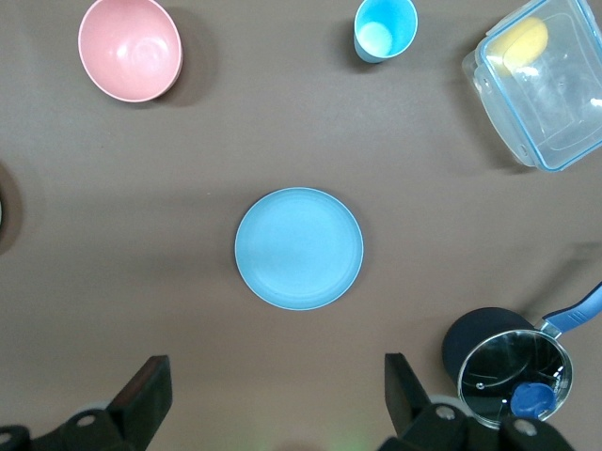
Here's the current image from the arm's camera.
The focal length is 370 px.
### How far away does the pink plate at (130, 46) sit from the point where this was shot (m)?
0.509 m

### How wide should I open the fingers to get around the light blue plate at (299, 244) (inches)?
7.9 in

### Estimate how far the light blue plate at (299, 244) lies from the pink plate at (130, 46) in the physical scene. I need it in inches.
14.9 in

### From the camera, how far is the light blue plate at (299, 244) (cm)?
58.4 cm

